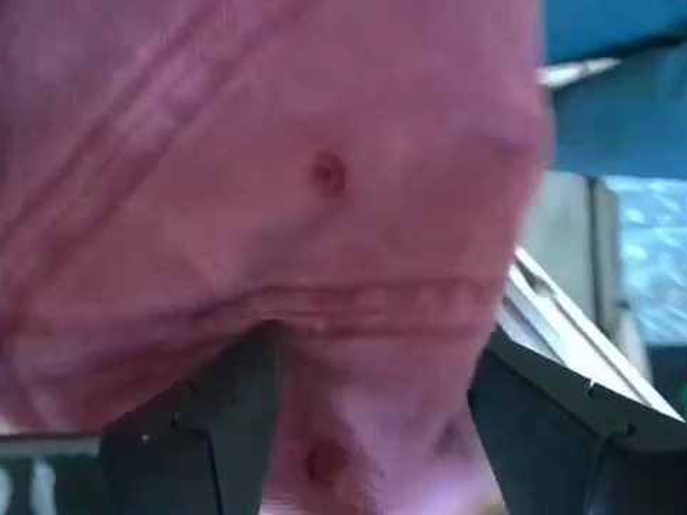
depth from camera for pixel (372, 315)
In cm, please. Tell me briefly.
That's 9.2 centimeters.
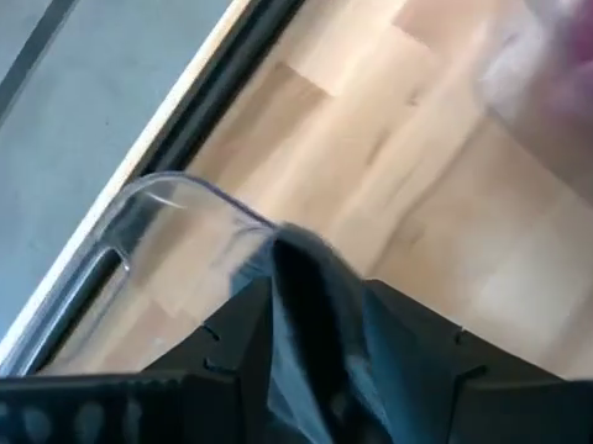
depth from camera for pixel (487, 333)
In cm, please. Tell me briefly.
That's 22.3 centimeters.
